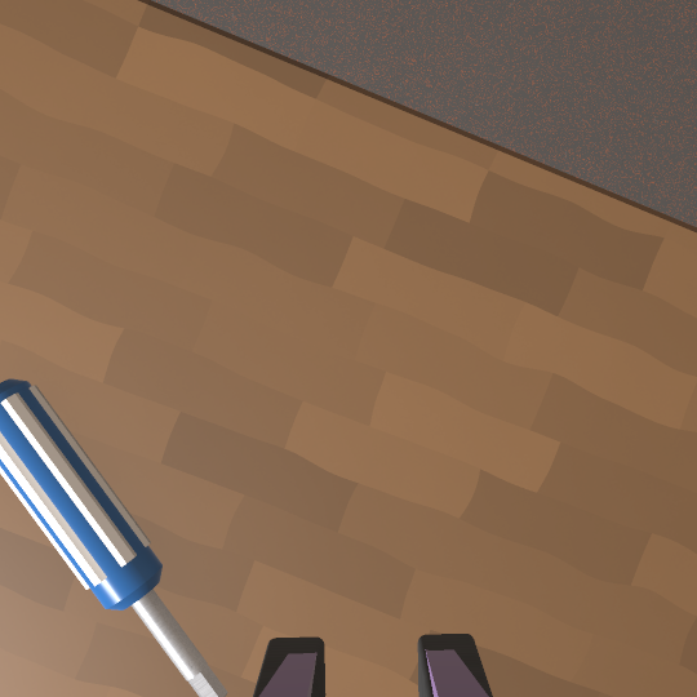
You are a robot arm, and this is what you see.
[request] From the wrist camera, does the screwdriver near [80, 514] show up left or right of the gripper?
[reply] left
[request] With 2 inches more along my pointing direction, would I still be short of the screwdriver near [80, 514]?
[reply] yes
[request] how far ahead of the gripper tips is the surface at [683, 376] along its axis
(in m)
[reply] 0.104
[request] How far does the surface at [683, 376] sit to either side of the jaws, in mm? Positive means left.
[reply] -91
